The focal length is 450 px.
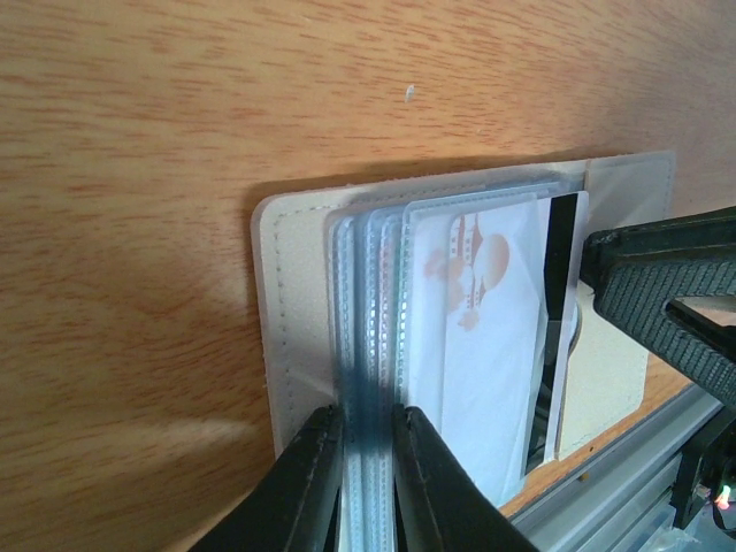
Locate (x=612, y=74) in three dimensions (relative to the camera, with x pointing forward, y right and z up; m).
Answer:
(0.136, 0.076, 0.060)

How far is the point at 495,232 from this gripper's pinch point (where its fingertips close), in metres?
0.051

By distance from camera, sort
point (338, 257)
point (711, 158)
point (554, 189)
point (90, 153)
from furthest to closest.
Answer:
point (711, 158)
point (554, 189)
point (338, 257)
point (90, 153)

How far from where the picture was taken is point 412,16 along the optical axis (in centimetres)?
8.7

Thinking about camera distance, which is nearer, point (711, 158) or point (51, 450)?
point (51, 450)

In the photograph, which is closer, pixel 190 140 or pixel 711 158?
pixel 190 140

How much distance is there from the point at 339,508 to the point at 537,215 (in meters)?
0.078

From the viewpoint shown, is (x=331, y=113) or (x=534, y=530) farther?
(x=534, y=530)

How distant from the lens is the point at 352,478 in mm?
94

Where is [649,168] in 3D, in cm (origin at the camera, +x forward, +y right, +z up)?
(15.0, 9.6, 3.5)

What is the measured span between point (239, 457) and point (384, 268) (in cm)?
4.7

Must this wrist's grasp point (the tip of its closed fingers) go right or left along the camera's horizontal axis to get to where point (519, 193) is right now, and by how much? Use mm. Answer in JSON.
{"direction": "right", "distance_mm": 35}

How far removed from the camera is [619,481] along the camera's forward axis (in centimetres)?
24.4

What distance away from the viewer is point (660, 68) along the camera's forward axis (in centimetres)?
15.3

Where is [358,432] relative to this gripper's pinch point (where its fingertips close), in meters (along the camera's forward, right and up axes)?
(-0.003, -0.002, 0.001)

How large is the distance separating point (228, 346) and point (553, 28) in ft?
0.360

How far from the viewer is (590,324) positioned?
0.146 metres

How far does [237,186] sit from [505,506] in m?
0.153

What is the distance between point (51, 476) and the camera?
68 millimetres

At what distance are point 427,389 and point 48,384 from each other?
7.0 centimetres

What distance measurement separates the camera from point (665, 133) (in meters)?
0.168

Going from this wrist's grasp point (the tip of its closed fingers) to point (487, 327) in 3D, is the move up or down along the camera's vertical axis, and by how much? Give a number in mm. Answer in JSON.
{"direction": "up", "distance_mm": 21}

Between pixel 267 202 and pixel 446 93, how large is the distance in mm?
48

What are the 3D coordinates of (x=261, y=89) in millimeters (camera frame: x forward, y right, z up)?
(73, -17, 30)

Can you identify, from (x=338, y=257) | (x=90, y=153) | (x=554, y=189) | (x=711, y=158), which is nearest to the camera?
(x=90, y=153)

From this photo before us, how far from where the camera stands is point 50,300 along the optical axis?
0.062 meters

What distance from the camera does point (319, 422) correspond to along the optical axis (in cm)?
8.4
